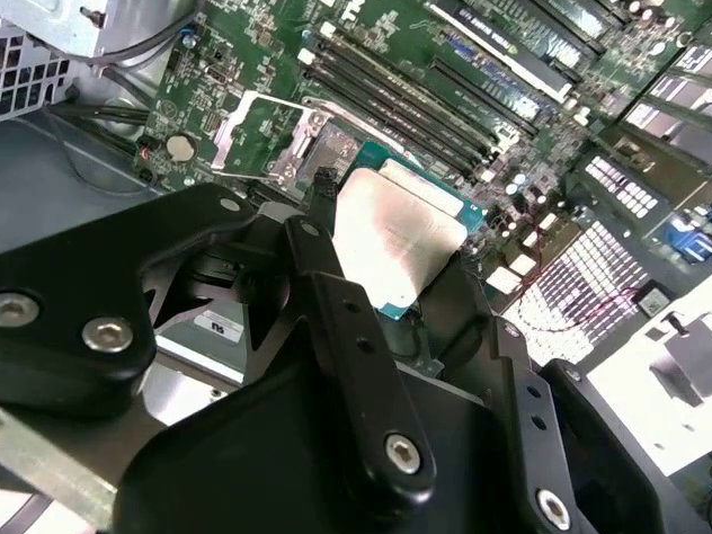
1. How far is it from the spot at 245,227 over to the spot at 371,430? Give it in millimetres. A rough figure will do.
Roughly 59 millimeters
2. The spot at 370,76 — depth? Give it in millimetres. A rough figure will do.
Roughly 302 millimeters
3. Distance of the spot at 686,357 relative to the spot at 370,76? Give it in millimetres. A rough figure will do.
Roughly 288 millimeters
4. Is it the case that the spot at 184,211 is closer to the camera than the spot at 686,357?
Yep
